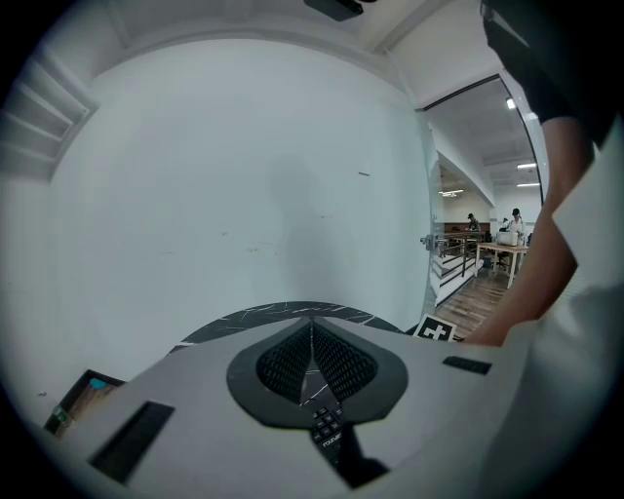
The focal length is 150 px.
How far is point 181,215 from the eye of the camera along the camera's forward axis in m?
0.524

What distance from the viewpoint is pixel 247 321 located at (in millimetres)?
561

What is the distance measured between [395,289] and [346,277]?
0.495 meters

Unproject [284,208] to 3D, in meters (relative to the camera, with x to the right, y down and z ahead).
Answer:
(-0.128, -0.189, 0.687)

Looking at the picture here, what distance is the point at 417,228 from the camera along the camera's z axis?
3.455 feet

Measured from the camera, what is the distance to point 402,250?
1.003 metres

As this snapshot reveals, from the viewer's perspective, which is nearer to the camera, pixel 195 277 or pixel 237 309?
pixel 195 277

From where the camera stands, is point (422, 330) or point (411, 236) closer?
point (422, 330)

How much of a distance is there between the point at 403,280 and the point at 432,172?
3.418 feet

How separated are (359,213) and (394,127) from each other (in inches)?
33.85

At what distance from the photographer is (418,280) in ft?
3.698

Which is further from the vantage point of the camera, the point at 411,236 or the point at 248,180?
the point at 411,236

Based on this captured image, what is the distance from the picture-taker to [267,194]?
65.2 cm

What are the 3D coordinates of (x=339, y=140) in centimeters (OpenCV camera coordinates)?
(17.0, -62.7, 74.5)

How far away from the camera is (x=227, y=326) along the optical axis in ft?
1.679

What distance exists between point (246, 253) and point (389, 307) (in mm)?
1077

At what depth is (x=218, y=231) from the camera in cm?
59.5

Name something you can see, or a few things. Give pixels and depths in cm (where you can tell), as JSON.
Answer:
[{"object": "wooden desk", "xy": [506, 248]}, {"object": "plain white wall", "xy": [244, 175], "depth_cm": 60.3}, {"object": "doorway", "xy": [469, 262]}]
